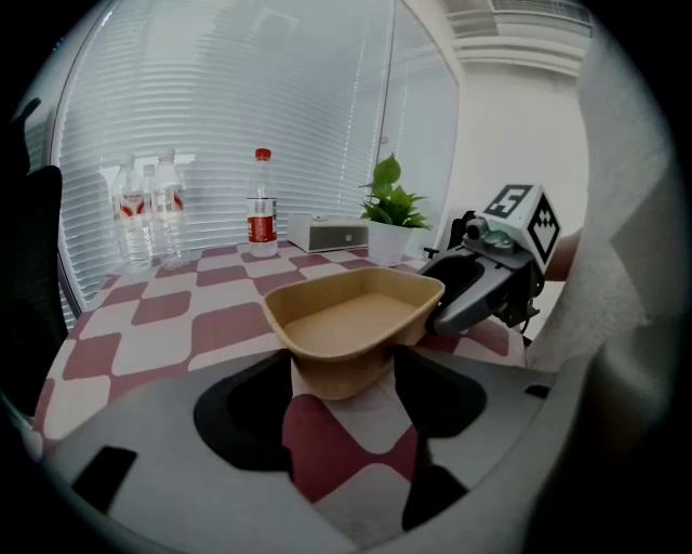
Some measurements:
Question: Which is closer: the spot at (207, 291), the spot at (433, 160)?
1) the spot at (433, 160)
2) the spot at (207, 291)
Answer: 2

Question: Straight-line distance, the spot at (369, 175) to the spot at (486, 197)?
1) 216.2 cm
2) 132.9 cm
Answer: 2

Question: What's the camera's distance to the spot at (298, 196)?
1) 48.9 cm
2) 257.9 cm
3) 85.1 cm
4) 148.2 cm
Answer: 1

